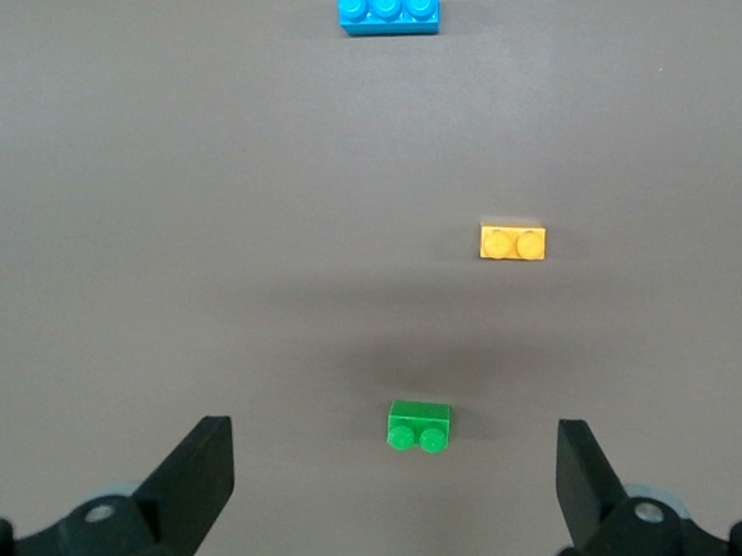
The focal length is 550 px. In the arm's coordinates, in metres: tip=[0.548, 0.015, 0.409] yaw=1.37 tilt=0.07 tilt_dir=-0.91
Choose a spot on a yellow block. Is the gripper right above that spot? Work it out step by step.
Yellow block: at (505, 242)
Spot straight below the gripper: (439, 228)
Error right in the image ≈ 0.064 m
Error up in the image ≈ -0.008 m
Image right, in the arm's axes = (cos(yaw), sin(yaw)) = (cos(1.37), sin(1.37)) = (0.199, 0.980)
Image up, in the arm's axes = (-sin(yaw), cos(yaw)) = (-0.980, 0.199)
Move = error right × image right + error up × image up = 0.064 × (0.199, 0.980) + (-0.008) × (-0.980, 0.199) = (0.021, 0.061) m
Target = tip + move = (0.548, 0.015) + (0.021, 0.061) = (0.569, 0.076) m
Length of the move = √(0.021² + 0.061²) = 0.065 m
Lined up (within 0.02 m)? 0.065 ≥ 0.02, so no
